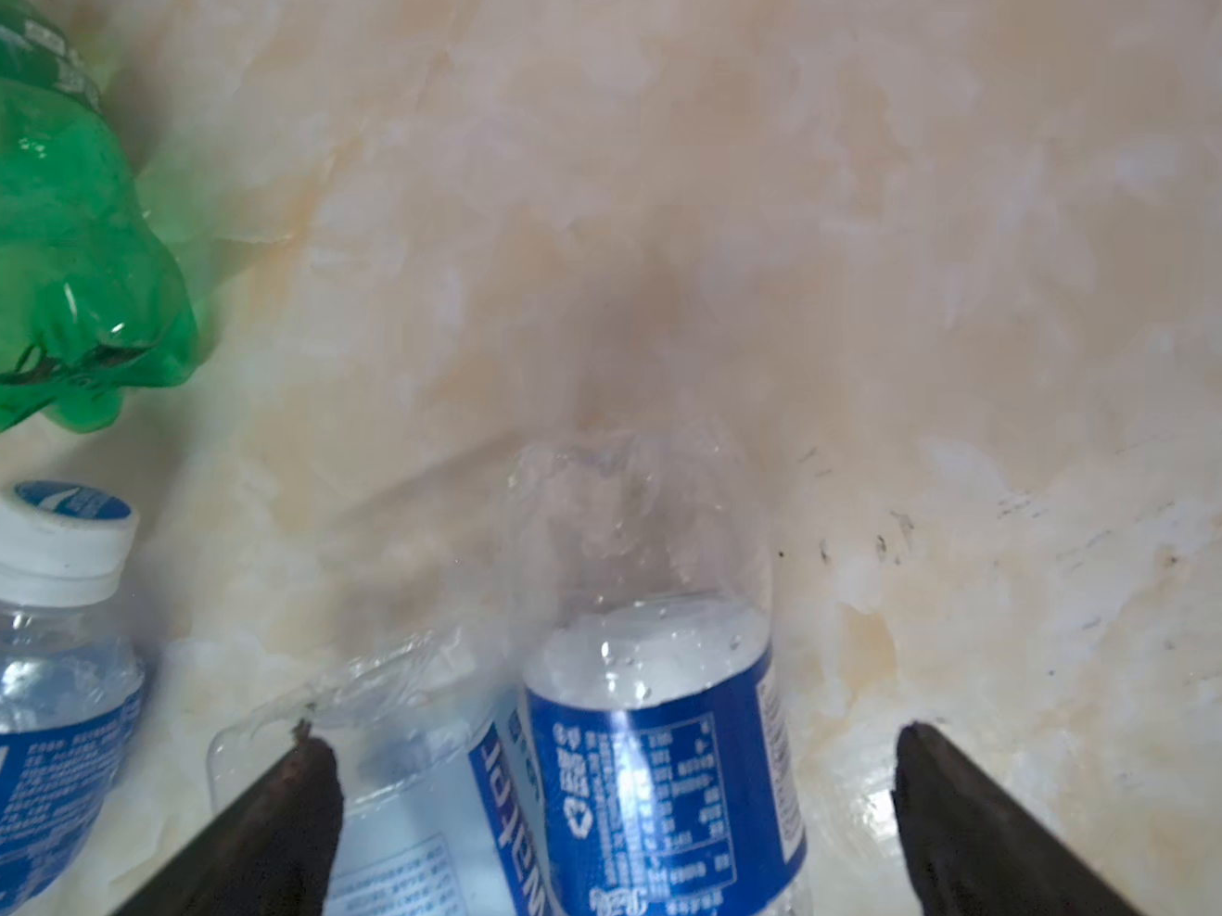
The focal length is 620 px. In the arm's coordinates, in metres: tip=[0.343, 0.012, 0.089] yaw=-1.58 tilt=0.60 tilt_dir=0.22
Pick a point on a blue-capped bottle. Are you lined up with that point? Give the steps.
Blue-capped bottle: pixel (674, 826)
Where the gripper would land if it went straight down: (626, 706)
Error right in the picture ~ 0.008 m
Error up in the picture ~ -0.020 m
Picture right, in the arm's axes = (cos(yaw), sin(yaw)) = (cos(-1.58), sin(-1.58)) = (-0.009, -1.000)
Picture up, in the arm's axes = (-sin(yaw), cos(yaw)) = (1.000, -0.009)
Move = error right * picture right + error up * picture up = 0.008 * (-0.009, -1.000) + (-0.020) * (1.000, -0.009) = (-0.020, -0.008) m
Target = tip + move = (0.343, 0.012) + (-0.020, -0.008) = (0.323, 0.004) m
Distance to move = sqrt((-0.020)**2 + (-0.008)**2) = 0.022 m
Lined up (within 0.02 m)? 0.022 >= 0.02, so no
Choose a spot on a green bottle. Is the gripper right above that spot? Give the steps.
Green bottle: pixel (31, 301)
Where the gripper would land if it went straight down: (626, 706)
Error right in the picture ~ -0.141 m
Error up in the picture ~ 0.079 m
Picture right, in the arm's axes = (cos(yaw), sin(yaw)) = (cos(-1.58), sin(-1.58)) = (-0.009, -1.000)
Picture up, in the arm's axes = (-sin(yaw), cos(yaw)) = (1.000, -0.009)
Move = error right * picture right + error up * picture up = -0.141 * (-0.009, -1.000) + 0.079 * (1.000, -0.009) = (0.080, 0.140) m
Target = tip + move = (0.343, 0.012) + (0.080, 0.140) = (0.423, 0.152) m
Distance to move = sqrt(0.080**2 + 0.140**2) = 0.161 m
Lined up (within 0.02 m)? 0.161 >= 0.02, so no
